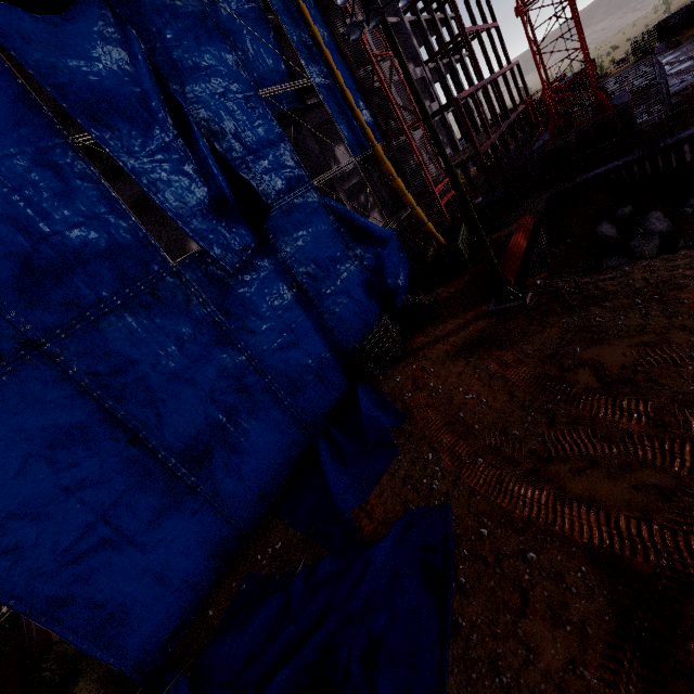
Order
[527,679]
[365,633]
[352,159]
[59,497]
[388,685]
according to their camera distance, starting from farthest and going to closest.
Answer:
[352,159]
[59,497]
[365,633]
[388,685]
[527,679]

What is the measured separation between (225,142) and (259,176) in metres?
1.60

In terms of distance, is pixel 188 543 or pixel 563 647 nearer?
pixel 563 647

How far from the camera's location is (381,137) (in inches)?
805

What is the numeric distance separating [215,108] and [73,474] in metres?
12.8

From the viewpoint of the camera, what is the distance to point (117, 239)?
32.3 feet

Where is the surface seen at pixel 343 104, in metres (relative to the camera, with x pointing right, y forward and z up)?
(-0.20, 18.36, 12.82)

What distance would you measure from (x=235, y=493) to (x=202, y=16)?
17.3m

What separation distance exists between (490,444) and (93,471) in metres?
10.0

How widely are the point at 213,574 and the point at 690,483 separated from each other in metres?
11.6

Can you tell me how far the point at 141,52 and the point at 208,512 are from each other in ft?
47.4

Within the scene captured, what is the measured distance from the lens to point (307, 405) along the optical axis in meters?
13.6

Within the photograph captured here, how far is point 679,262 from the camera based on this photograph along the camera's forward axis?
10539 millimetres

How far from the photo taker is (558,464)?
7547 millimetres

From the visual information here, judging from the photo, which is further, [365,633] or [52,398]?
[52,398]

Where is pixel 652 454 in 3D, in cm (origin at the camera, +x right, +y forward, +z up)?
(588, 668, -208)

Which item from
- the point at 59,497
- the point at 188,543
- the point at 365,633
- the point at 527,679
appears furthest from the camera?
the point at 188,543

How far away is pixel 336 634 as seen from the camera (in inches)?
278

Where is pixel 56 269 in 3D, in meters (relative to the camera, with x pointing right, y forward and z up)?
(-7.34, 8.78, 1.96)

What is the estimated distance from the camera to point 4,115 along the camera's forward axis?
28.0ft

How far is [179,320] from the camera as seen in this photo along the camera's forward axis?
10.7m

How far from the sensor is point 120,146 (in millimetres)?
10055

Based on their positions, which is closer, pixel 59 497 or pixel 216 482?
pixel 59 497
